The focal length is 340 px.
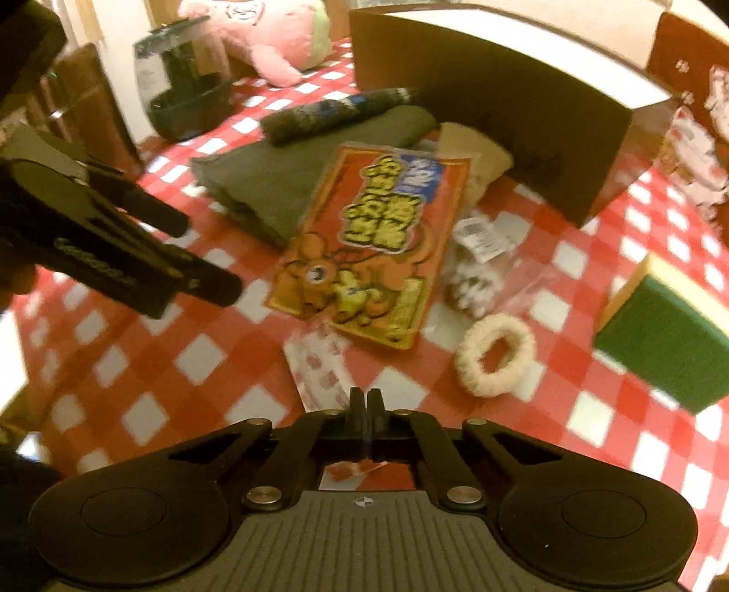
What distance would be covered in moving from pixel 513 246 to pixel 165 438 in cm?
26.8

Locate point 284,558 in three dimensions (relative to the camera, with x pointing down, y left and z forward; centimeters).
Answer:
(3.6, 1.2, 4.1)

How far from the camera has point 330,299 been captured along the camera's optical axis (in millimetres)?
207

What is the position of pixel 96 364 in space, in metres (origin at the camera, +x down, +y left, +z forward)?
(0.037, 0.202, 0.198)

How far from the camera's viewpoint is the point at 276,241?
240 mm

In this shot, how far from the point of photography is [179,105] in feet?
1.026

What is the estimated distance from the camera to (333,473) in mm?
160

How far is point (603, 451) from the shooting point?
6.01 inches

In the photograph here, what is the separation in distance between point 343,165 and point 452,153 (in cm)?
8.8

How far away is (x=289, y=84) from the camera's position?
0.409m

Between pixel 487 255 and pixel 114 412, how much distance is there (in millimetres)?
266

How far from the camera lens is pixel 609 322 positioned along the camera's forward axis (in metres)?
0.173

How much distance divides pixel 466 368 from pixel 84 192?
7.76 inches

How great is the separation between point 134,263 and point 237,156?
0.691 ft

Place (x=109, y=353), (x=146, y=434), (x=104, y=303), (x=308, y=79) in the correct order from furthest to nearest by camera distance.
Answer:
(x=308, y=79)
(x=104, y=303)
(x=109, y=353)
(x=146, y=434)

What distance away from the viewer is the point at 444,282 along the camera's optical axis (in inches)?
7.86

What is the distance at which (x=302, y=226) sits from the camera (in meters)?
0.234

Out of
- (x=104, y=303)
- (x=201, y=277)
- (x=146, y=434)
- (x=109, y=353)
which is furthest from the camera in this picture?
(x=104, y=303)

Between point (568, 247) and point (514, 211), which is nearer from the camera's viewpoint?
point (568, 247)

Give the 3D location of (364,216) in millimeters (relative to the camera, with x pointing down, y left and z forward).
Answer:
(-65, 0, 219)

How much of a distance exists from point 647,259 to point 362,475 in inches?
7.81
